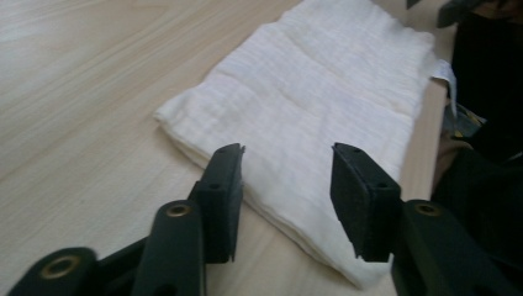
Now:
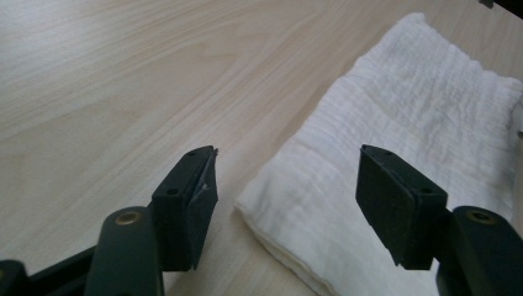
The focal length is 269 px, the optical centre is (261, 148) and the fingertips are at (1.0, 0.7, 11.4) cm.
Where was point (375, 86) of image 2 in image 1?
[296, 32]
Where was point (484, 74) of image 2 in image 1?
[403, 30]
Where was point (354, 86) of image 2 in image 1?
[276, 31]
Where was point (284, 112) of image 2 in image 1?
[211, 54]
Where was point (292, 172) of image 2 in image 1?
[211, 92]
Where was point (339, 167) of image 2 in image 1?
[255, 90]
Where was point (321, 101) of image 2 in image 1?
[244, 42]
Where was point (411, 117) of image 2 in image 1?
[330, 59]
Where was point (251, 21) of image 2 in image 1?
out of view
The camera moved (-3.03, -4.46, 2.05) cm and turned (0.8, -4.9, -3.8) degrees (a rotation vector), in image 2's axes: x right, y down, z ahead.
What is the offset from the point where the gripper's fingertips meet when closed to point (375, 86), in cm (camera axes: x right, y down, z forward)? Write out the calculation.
In image 1: (296, 32)
Lens distortion: small
Corrected for the turn = (296, 32) rotated by (-0.8, 4.9, 3.8) degrees = (327, 38)
Parallax in x = 327 - 375 = -48 px
Pixels from centre = 327 - 261 = 66 px
Depth = (focal length * move right - pixels from centre * move ahead) / parallax = (269 * (-3.03) - 66 * 2.05) / (-48) = (-815.07 - 135.3) / (-48) = -950.37 / (-48) = 19.8 cm
Right of the camera = (x - centre x) * depth / focal length = (375 - 261) * 19.8 / 269 = 8.4 cm
Down from the camera = (y - centre y) * depth / focal length = (86 - 148) * 19.8 / 269 = -4.6 cm
Offset = (right, down, depth) - fingertips = (8.4, -4.6, 19.8) - (1.0, 0.7, 11.4) = (7.4, -5.3, 8.4) cm
If I closed now, would that point be between the fingertips? no
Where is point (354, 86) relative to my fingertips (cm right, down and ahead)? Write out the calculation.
In image 1: (276, 31)
Lens distortion: small
Corrected for the turn = (276, 31) rotated by (-0.8, 4.9, 3.8) degrees = (307, 36)
Parallax in y = 36 - 86 = -50 px
Pixels from centre = 36 - 148 = -112 px
Depth = (focal length * move down - pixels from centre * move ahead) / parallax = (269 * (-4.46) - (-112) * 2.05) / (-50) = (-1199.74 - (-229.6)) / (-50) = -970.14 / (-50) = 19.4 cm
Right of the camera = (x - centre x) * depth / focal length = (354 - 261) * 19.4 / 269 = 6.7 cm
Down from the camera = (y - centre y) * depth / focal length = (86 - 148) * 19.4 / 269 = -4.5 cm
Offset = (right, down, depth) - fingertips = (6.7, -4.5, 19.4) - (1.0, 0.7, 11.4) = (5.7, -5.2, 8.0) cm
If I closed now, would that point be between the fingertips? no
